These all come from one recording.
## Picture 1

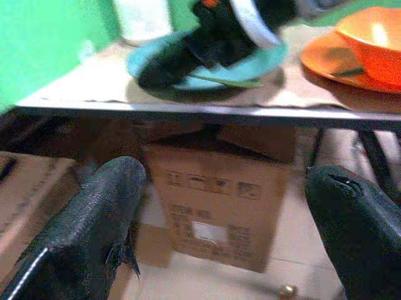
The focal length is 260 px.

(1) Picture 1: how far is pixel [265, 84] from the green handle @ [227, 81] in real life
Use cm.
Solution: They're about 6.5 centimetres apart.
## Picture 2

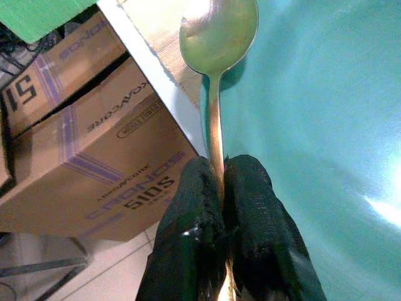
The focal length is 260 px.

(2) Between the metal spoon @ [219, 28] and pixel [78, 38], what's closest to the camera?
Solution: The metal spoon @ [219, 28] is nearer.
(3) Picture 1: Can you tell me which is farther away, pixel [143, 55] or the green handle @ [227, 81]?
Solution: Looks like pixel [143, 55].
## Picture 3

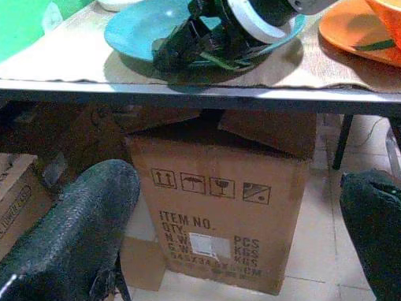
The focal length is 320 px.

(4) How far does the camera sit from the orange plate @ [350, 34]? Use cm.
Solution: Around 34.7 centimetres.
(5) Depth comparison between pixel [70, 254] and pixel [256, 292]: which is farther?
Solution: Pixel [256, 292] is farther.
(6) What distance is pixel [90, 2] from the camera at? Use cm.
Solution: The camera is 55.3 centimetres from pixel [90, 2].
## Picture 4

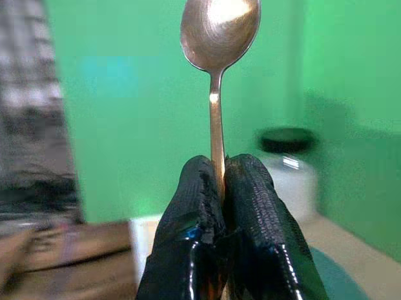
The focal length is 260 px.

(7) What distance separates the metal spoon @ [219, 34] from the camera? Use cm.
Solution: Roughly 11.8 centimetres from the viewpoint.
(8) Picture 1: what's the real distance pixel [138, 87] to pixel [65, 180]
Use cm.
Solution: Best guess: 29.8 centimetres.
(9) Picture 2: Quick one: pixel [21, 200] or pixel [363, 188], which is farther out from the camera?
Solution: Pixel [21, 200], I'd say.
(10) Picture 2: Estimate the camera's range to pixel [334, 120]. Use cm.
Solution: Close to 12.0 centimetres.
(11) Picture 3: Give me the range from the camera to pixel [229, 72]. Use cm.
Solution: Looks like 33.2 centimetres.
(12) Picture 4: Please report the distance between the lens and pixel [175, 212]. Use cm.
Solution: Its depth is about 6.7 centimetres.
